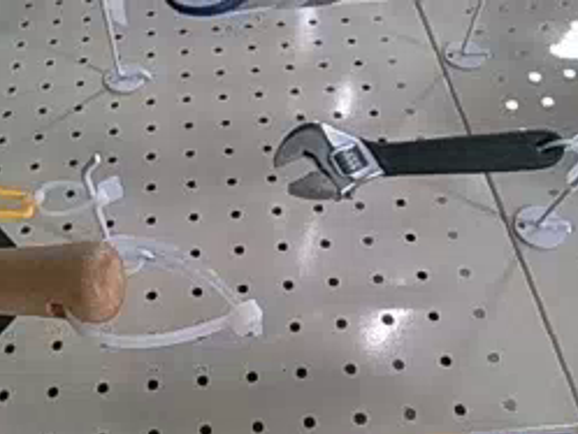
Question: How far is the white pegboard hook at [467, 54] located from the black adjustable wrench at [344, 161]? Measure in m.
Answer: Somewhere around 0.26 m.

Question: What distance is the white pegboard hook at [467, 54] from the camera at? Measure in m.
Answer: 0.42 m.

